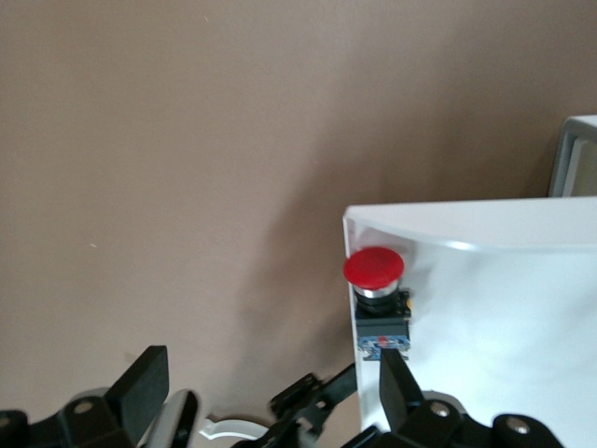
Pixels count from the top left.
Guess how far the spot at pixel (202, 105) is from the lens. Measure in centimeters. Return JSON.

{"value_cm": 36.5}

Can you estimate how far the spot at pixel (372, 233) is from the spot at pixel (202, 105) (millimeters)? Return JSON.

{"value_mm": 226}

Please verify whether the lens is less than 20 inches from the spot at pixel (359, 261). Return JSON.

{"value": true}

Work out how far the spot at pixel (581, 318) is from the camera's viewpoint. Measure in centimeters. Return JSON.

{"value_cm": 26.1}

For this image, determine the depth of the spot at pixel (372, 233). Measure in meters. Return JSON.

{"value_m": 0.253}

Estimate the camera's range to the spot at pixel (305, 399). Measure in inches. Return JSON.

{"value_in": 14.2}

